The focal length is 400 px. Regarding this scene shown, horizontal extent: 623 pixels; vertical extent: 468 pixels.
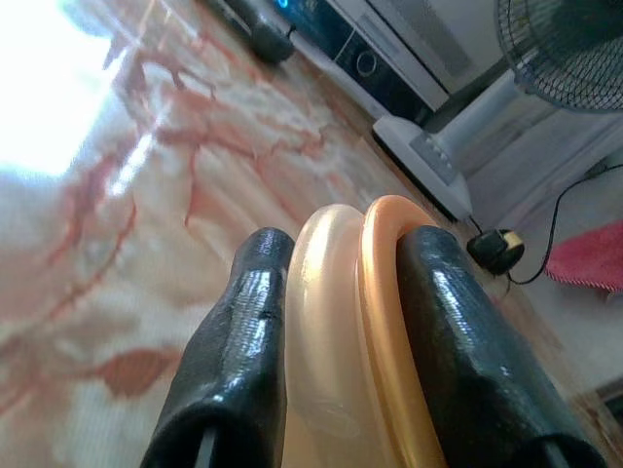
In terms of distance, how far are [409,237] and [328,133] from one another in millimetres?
392

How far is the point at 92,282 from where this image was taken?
0.416ft

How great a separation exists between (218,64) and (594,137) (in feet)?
2.467

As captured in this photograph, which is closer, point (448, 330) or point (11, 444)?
point (448, 330)

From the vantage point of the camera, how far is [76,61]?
20.1 centimetres

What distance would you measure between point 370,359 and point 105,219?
0.122 m

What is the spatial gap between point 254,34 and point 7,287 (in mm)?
419

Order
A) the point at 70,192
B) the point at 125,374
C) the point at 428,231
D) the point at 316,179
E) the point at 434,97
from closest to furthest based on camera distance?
1. the point at 428,231
2. the point at 125,374
3. the point at 70,192
4. the point at 316,179
5. the point at 434,97

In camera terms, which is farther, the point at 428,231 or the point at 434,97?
the point at 434,97

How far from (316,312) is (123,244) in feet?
0.339

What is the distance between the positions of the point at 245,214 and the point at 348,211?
0.420 ft

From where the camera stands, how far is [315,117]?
0.464 m

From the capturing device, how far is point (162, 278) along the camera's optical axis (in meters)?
0.148

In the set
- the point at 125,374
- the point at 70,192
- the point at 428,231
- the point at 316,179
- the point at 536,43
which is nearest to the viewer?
the point at 428,231

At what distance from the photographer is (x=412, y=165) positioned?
2.096 ft

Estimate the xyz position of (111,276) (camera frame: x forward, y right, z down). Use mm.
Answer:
(133, -69, 14)

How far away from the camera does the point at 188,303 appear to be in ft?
0.487

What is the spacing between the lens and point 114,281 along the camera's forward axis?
0.435 ft

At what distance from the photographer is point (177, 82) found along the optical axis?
0.876 feet

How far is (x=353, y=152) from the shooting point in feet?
1.586

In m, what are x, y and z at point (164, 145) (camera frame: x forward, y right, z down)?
(0.206, -0.079, -0.047)

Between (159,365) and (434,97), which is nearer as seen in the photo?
(159,365)

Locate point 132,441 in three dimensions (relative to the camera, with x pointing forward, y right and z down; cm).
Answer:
(10.5, -4.9, 5.5)
